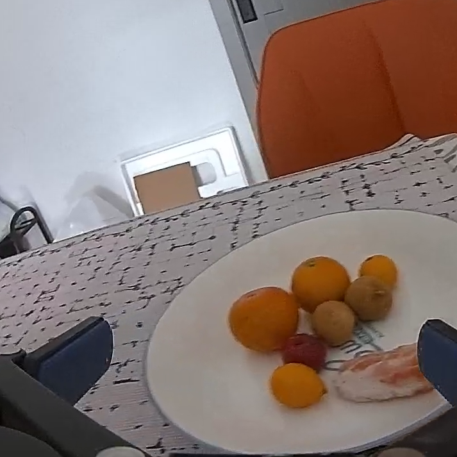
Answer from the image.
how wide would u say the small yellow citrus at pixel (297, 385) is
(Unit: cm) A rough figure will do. 3 cm.
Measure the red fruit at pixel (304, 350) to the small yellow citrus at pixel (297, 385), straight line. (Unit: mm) 23 mm.
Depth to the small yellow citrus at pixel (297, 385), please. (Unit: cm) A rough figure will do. 22 cm.
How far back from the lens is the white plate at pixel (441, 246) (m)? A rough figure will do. 0.28 m.
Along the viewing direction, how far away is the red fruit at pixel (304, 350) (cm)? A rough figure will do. 24 cm.
